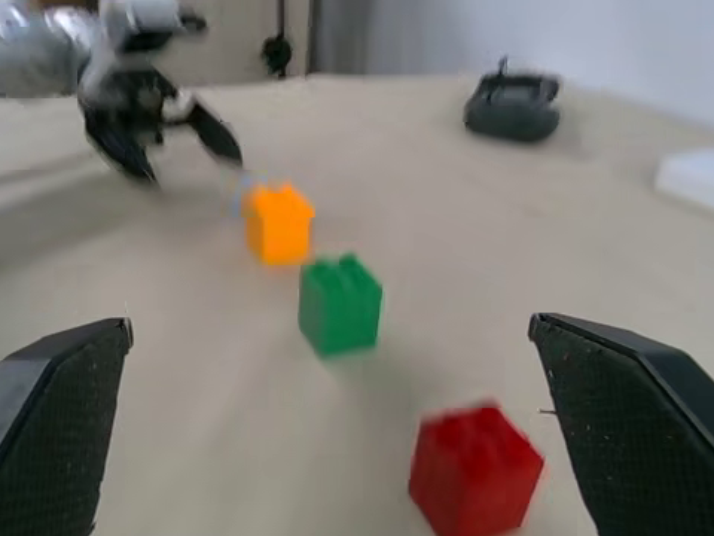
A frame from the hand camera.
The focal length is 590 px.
Where in the image do you see a red cube, and how far from the camera (in centimetres)? (478, 475), 19.3cm
How much distance separates the camera from the spot at (580, 487), in centimetres? Just the number. 9.1
Looking at this photo, what's the depth of the spot at (113, 136), in centimetres? Just the number. 40.2
